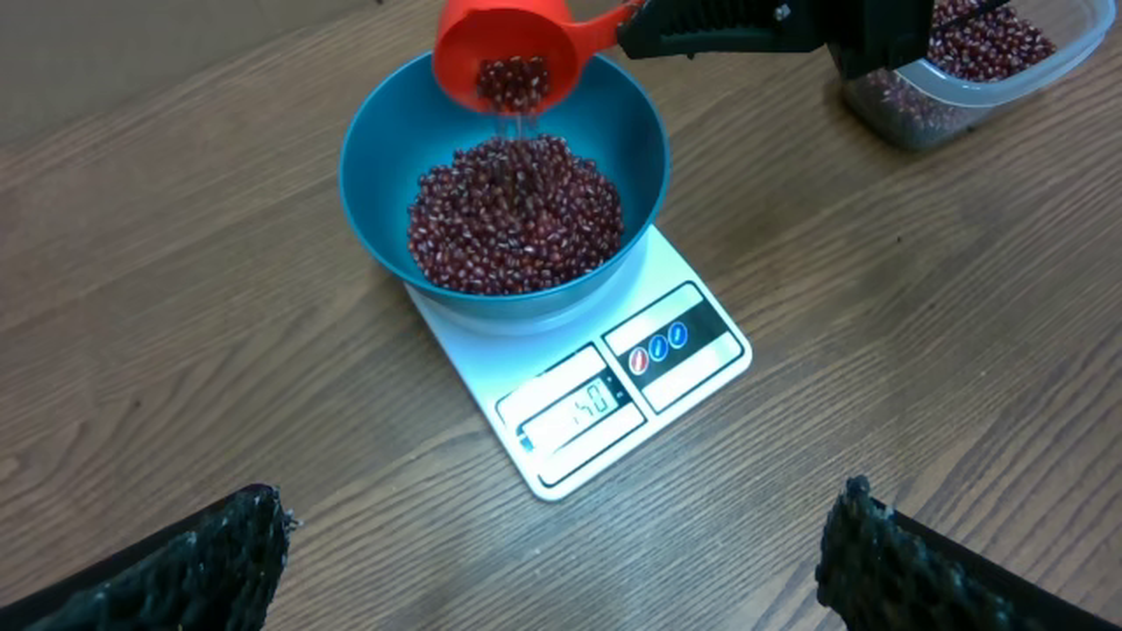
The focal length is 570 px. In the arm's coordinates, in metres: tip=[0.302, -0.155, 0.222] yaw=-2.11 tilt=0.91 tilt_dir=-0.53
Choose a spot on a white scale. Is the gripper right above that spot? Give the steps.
White scale: at (582, 377)
Going straight down, the gripper lands at: (562, 570)
Error right in the image ≈ 0.011 m
Error up in the image ≈ 0.101 m
Image right, in the arm's axes = (cos(yaw), sin(yaw)) = (cos(-2.11), sin(-2.11)) = (-0.513, -0.858)
Image up, in the arm's axes = (-sin(yaw), cos(yaw)) = (0.858, -0.513)
Move = error right × image right + error up × image up = 0.011 × (-0.513, -0.858) + 0.101 × (0.858, -0.513) = (0.081, -0.061) m
New position = tip + move = (0.302, -0.155) + (0.081, -0.061) = (0.383, -0.216) m
Distance to move = √(0.081² + (-0.061)²) = 0.101 m
Lined up (within 0.02 m)? 0.101 ≥ 0.02, so no
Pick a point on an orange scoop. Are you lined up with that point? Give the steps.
Orange scoop: at (493, 28)
Going straight down, the gripper lands at: (562, 570)
Error right in the image ≈ -0.029 m
Error up in the image ≈ 0.198 m
Image right, in the arm's axes = (cos(yaw), sin(yaw)) = (cos(-2.11), sin(-2.11)) = (-0.513, -0.858)
Image up, in the arm's axes = (-sin(yaw), cos(yaw)) = (0.858, -0.513)
Move = error right × image right + error up × image up = -0.029 × (-0.513, -0.858) + 0.198 × (0.858, -0.513) = (0.185, -0.077) m
New position = tip + move = (0.302, -0.155) + (0.185, -0.077) = (0.487, -0.232) m
Distance to move = √(0.185² + (-0.077)²) = 0.200 m
Lined up (within 0.02 m)? 0.200 ≥ 0.02, so no
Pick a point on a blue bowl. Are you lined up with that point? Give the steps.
Blue bowl: at (411, 125)
Going straight down, the gripper lands at: (562, 570)
Error right in the image ≈ -0.090 m
Error up in the image ≈ 0.235 m
Image right, in the arm's axes = (cos(yaw), sin(yaw)) = (cos(-2.11), sin(-2.11)) = (-0.513, -0.858)
Image up, in the arm's axes = (-sin(yaw), cos(yaw)) = (0.858, -0.513)
Move = error right × image right + error up × image up = -0.090 × (-0.513, -0.858) + 0.235 × (0.858, -0.513) = (0.248, -0.043) m
New position = tip + move = (0.302, -0.155) + (0.248, -0.043) = (0.550, -0.198) m
Distance to move = √(0.248² + (-0.043)²) = 0.252 m
Lined up (within 0.02 m)? 0.252 ≥ 0.02, so no
